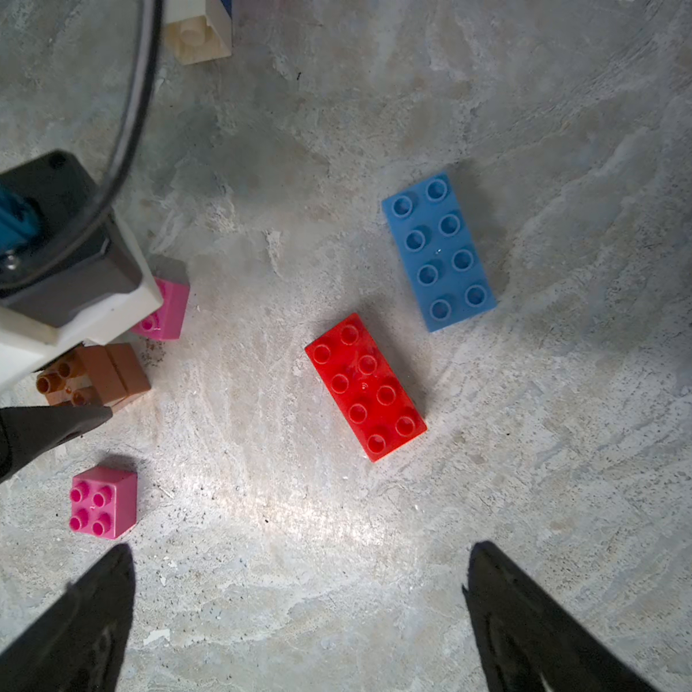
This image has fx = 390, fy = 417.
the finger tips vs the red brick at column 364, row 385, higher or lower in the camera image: lower
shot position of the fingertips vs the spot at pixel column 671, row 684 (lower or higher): higher
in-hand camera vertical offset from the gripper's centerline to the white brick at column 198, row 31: 131 millimetres up
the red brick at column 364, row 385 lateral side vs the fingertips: right
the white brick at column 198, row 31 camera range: 197 millimetres
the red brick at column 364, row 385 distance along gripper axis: 97 millimetres
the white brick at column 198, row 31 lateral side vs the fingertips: left
